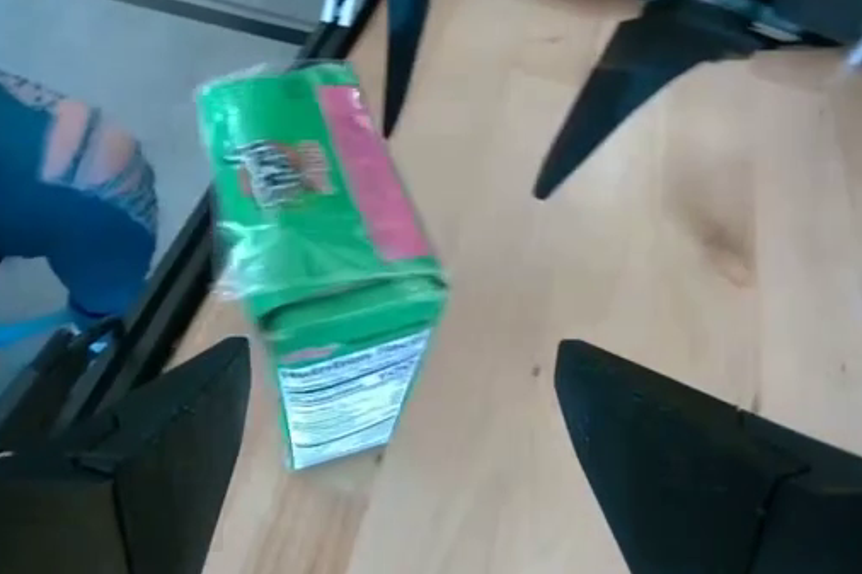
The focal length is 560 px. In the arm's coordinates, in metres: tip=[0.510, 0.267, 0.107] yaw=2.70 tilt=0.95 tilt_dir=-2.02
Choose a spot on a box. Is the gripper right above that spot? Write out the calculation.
Box: pixel (324, 273)
Where the gripper would land: (382, 493)
Error right in the image ≈ -0.016 m
Error up in the image ≈ 0.016 m
Image right, in the arm's axes = (cos(yaw), sin(yaw)) = (cos(2.70), sin(2.70)) = (-0.904, 0.427)
Image up, in the arm's axes = (-sin(yaw), cos(yaw)) = (-0.427, -0.904)
Move = error right × image right + error up × image up = -0.016 × (-0.904, 0.427) + 0.016 × (-0.427, -0.904) = (0.008, -0.021) m
Goal = tip + move = (0.510, 0.267) + (0.008, -0.021) = (0.518, 0.246) m
Distance to move = √(0.008² + (-0.021)²) = 0.022 m
Lined up (within 0.02 m)? 0.022 ≥ 0.02, so no
